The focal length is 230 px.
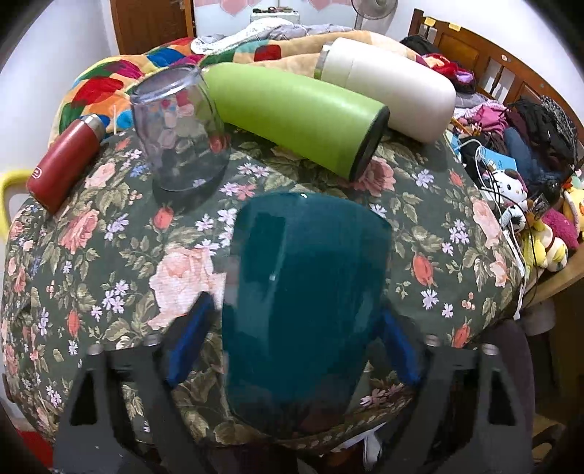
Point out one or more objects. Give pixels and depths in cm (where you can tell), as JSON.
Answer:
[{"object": "clear tumbler", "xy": [181, 135]}, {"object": "white flask", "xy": [391, 88], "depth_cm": 15.3}, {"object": "green bottle", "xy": [299, 117], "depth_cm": 13.5}, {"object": "glossy teal cup", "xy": [303, 292], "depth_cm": 7.0}, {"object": "floral cloth", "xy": [110, 263], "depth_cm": 12.7}, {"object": "red flask", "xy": [66, 160]}]

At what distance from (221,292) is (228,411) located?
0.072m

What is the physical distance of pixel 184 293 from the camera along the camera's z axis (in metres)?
0.122

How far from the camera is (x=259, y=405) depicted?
2.78 inches

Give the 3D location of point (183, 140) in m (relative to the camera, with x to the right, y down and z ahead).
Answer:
(-0.072, -0.063, 0.128)

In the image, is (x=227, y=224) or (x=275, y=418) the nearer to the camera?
(x=275, y=418)

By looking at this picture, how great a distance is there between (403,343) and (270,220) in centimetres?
6.9

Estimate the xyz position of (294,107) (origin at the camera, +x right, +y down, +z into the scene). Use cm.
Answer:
(0.1, -8.7, 13.5)

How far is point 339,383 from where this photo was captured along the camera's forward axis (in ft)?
0.245

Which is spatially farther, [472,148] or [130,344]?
[472,148]

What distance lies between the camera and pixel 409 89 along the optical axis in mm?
147

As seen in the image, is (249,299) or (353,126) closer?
(249,299)

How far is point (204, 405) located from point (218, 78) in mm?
239

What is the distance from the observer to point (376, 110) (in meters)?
0.117

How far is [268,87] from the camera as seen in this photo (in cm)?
14.0

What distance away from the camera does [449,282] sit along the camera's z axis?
0.432ft

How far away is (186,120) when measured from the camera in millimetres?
120

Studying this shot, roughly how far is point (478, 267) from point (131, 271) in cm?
26.7
